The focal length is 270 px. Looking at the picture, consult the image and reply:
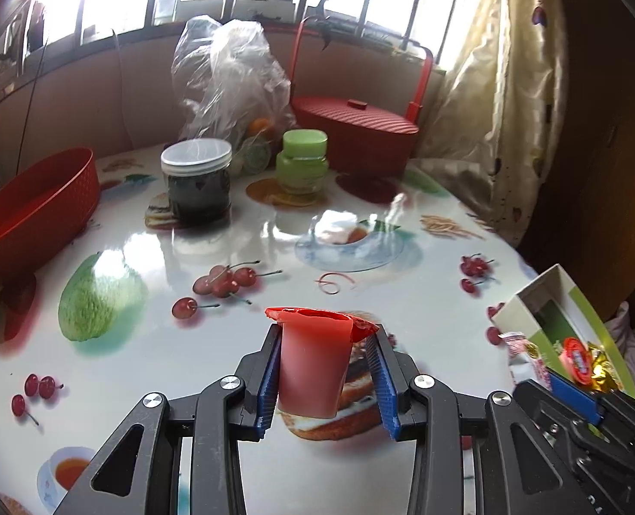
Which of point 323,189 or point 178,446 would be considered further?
point 323,189

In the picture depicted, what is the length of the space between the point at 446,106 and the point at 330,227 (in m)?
0.588

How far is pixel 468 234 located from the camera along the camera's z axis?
11.67 inches

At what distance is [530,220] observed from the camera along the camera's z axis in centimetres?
55.1

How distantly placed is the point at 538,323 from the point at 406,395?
0.243 metres

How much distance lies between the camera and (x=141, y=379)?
0.122 meters

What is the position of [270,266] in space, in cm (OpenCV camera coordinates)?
(-3.7, 0.7, 20.8)

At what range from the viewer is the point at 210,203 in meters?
0.236

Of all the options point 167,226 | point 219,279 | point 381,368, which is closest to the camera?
point 381,368

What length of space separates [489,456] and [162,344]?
0.580 ft

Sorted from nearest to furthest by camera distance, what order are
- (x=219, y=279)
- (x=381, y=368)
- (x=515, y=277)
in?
(x=381, y=368), (x=219, y=279), (x=515, y=277)

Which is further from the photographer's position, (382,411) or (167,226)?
(167,226)

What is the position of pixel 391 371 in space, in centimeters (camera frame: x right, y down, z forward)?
(2.5, 3.9, 8.3)

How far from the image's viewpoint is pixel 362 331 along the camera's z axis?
3.93 inches

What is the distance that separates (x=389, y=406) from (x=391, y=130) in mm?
352

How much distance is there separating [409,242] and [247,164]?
0.688ft

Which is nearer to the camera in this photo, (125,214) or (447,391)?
(447,391)

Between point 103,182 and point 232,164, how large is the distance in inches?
7.77

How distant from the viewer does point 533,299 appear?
0.730 feet

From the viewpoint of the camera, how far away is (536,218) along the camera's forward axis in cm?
69.0

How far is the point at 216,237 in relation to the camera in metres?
0.222

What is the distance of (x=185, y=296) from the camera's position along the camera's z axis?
6.80 inches

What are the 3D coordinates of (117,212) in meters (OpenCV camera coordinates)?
(-0.220, -0.051, 0.227)
